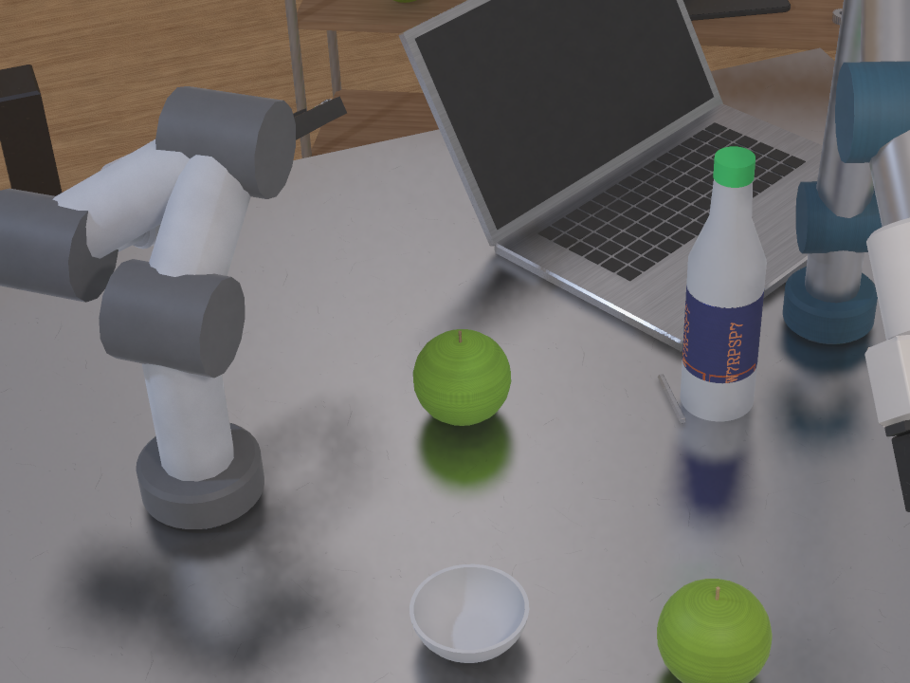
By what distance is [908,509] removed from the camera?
946 millimetres

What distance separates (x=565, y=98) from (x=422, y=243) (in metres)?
0.198

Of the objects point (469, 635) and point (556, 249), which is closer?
point (469, 635)

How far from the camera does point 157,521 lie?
129.3 centimetres

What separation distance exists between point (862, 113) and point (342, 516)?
0.527 meters

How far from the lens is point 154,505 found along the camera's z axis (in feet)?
4.195

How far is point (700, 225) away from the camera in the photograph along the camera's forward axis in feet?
5.106

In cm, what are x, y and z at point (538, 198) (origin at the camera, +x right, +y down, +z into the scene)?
(7.9, -13.4, 158.0)

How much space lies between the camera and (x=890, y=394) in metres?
0.946

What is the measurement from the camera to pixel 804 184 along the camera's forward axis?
138.1 centimetres

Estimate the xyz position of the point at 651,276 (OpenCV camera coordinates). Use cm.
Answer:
(17.5, -5.8, 149.8)

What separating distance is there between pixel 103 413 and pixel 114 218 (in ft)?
0.749

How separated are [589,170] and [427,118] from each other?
2.936ft

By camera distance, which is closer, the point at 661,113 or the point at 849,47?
the point at 849,47

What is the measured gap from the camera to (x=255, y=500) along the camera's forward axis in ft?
4.257

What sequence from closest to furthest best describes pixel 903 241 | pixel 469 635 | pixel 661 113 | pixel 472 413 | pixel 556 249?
pixel 903 241
pixel 469 635
pixel 472 413
pixel 556 249
pixel 661 113

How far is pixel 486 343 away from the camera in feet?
4.396

